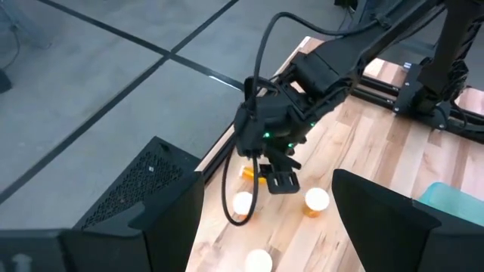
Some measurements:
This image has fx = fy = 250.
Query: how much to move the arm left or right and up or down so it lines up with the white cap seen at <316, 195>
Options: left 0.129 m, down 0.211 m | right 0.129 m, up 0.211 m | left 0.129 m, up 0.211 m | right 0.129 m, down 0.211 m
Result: right 0.129 m, down 0.211 m
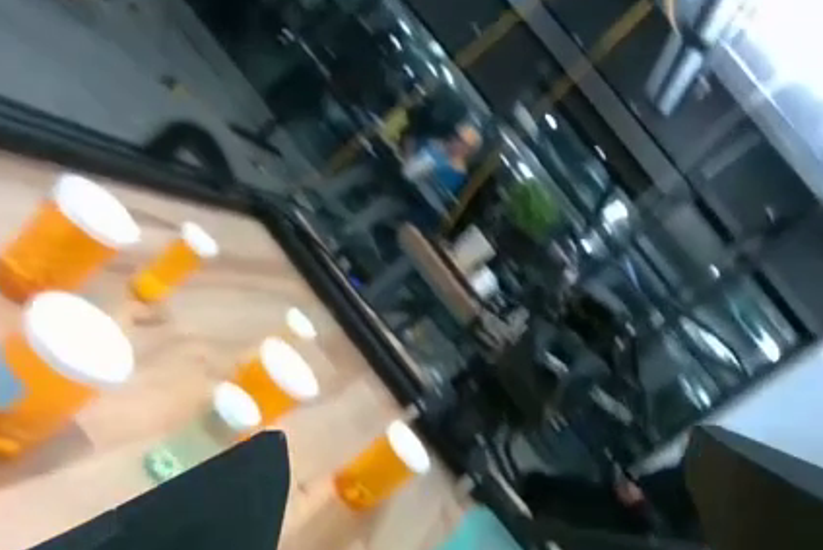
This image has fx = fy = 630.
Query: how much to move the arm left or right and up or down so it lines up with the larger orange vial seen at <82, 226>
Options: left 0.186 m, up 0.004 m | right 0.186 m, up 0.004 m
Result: left 0.186 m, up 0.004 m
